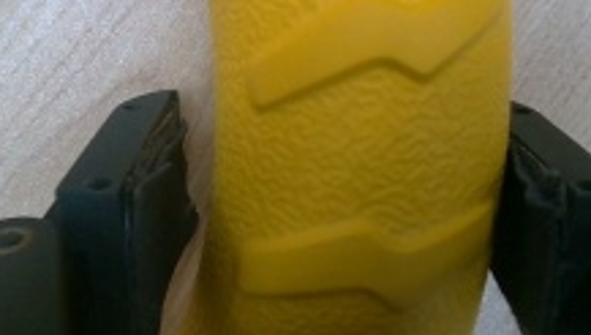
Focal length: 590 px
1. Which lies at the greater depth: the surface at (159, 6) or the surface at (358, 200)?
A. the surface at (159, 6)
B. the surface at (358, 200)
A. the surface at (159, 6)
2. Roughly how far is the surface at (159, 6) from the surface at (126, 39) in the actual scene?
0.3 inches
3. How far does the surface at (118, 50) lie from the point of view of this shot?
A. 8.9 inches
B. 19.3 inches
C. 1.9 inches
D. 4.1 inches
D. 4.1 inches
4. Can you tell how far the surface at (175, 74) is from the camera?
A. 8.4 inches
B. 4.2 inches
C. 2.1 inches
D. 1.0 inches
B. 4.2 inches
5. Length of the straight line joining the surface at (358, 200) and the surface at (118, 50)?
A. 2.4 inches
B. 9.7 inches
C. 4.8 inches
A. 2.4 inches
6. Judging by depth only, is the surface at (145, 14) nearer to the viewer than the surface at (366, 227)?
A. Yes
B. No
B. No
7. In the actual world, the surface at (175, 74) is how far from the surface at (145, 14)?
0.5 inches
